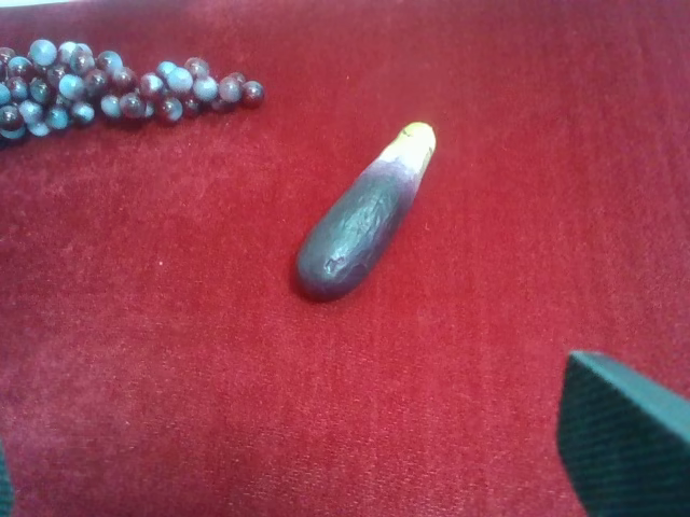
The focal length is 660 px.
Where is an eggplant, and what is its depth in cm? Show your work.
Pixel: (348, 241)
Opposite edges: (345, 193), (395, 230)
Apparent span = √((395 − 345)² + (230 − 193)²) = 62 px
Actual span ≈ 4.0 cm
Distance from the camera = focal length × actual span ÷ apparent span = 660 × 4.0 ÷ 62 = 42.6 cm
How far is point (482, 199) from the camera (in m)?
0.45
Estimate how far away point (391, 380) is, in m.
0.39
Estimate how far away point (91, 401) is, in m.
0.40
